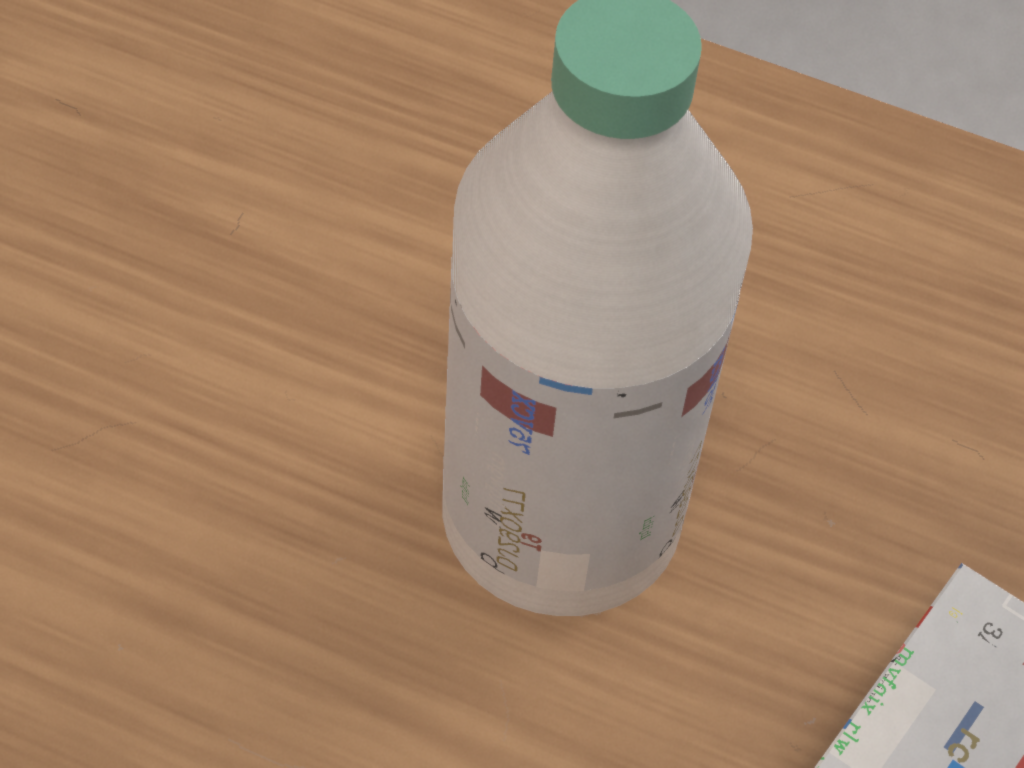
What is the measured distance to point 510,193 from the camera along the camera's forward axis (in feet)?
1.412

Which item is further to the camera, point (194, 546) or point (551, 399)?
point (194, 546)

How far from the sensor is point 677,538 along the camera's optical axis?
0.547m

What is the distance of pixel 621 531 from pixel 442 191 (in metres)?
0.161

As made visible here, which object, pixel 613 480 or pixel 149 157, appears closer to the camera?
pixel 613 480

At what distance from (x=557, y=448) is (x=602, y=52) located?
10.9cm

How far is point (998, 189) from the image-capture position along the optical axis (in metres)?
0.635

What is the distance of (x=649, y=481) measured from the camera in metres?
0.491

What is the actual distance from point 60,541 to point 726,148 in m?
0.246

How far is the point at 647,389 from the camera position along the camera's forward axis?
0.452m

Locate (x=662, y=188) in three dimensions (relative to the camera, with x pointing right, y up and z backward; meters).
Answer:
(0.032, 0.041, -0.419)

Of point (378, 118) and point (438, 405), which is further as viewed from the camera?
point (378, 118)

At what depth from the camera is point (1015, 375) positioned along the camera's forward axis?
0.595m

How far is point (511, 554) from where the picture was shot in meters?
0.522

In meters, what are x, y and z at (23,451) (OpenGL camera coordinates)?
(-0.139, -0.019, -0.563)

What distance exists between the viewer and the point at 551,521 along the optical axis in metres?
0.500

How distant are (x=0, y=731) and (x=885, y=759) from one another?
22.7 centimetres

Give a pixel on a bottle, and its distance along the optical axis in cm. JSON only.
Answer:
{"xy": [589, 318], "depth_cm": 43.0}
